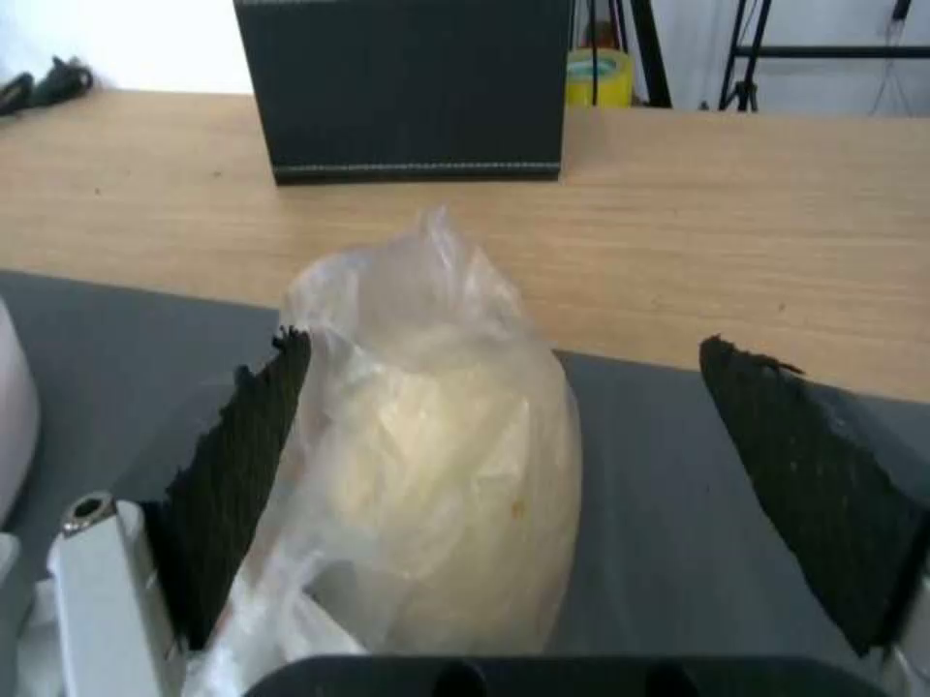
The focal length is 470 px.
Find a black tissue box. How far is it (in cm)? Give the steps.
Position in the image: (376, 88)
Endpoints: (255, 91), (563, 91)
Size in the image = 563 - 255 = 308 px
Actual size ≈ 19.8 cm
Depth = focal length × actual size / size in the image = 470 × 19.8 / 308 = 30.2 cm
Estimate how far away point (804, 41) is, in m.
2.100
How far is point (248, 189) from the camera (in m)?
0.341
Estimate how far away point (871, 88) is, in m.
2.093
